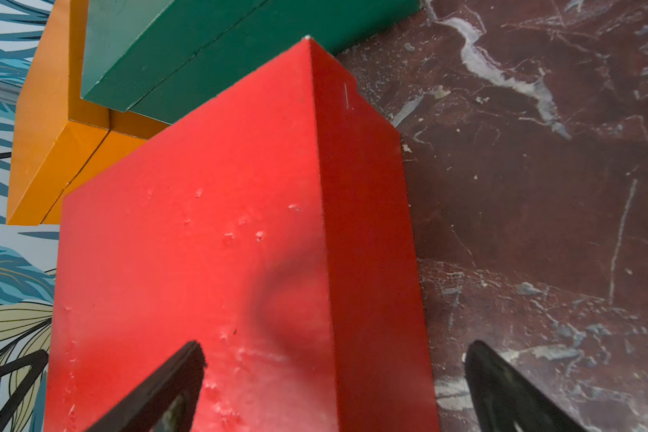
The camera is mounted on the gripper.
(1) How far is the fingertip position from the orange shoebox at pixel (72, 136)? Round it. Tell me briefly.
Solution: Roughly 43 cm.
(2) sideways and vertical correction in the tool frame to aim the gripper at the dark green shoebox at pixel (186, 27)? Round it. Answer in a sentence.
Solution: Shift 12 cm left and 11 cm up.
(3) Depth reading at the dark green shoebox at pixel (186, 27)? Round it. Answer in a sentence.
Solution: It's roughly 21 cm from the lens.
